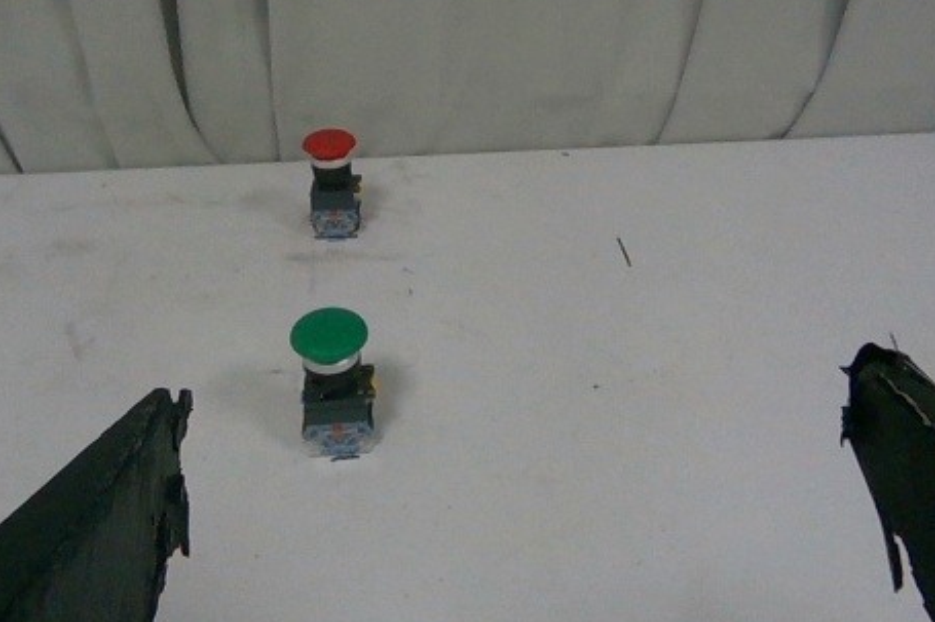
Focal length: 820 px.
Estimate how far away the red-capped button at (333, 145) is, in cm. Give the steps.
True span ≈ 3.7 cm
Opposite edges: (303, 145), (354, 145)
Span in the image = 354 − 303 = 51 px
Distance = focal length × true span / span in the image = 820 × 3.7 / 51 = 59.5 cm
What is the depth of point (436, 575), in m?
0.370
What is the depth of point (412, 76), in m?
0.672
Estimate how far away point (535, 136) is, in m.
0.713
